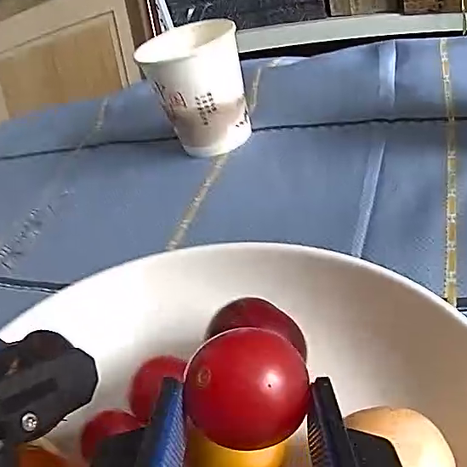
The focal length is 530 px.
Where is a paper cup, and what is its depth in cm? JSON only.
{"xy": [190, 63], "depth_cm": 31.9}
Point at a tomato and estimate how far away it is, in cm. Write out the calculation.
Location: (247, 389)
Edge pixels: (185, 389), (308, 389)
Size in pixels = 308 − 185 = 123 px
Physical size ≈ 2.8 cm
Distance = focal length × physical size ÷ size in pixels = 530 × 2.8 ÷ 123 = 12.1 cm
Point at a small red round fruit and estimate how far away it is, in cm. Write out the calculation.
Location: (242, 312)
Edge pixels: (215, 313), (302, 333)
Size in pixels = √((302 − 215)² + (333 − 313)²) = 89 px
Physical size ≈ 3.3 cm
Distance = focal length × physical size ÷ size in pixels = 530 × 3.3 ÷ 89 = 19.7 cm
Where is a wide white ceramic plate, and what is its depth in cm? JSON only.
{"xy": [389, 343], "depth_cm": 19.1}
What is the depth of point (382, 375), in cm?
19.0
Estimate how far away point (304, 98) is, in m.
0.40
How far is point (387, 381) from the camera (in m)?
0.19
